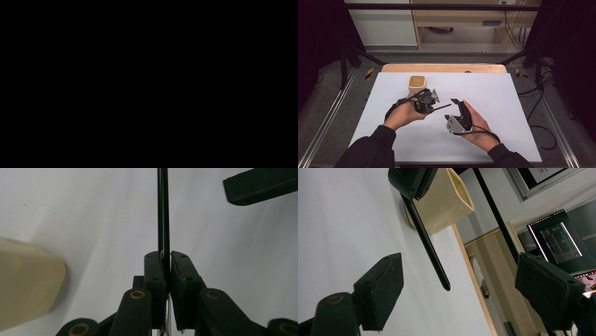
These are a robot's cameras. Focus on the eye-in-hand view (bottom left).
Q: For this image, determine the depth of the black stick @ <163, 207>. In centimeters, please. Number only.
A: 9.5
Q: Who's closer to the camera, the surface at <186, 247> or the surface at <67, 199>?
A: surface at <186, 247>
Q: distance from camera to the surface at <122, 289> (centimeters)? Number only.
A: 21.5
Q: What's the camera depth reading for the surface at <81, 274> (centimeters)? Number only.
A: 22.6
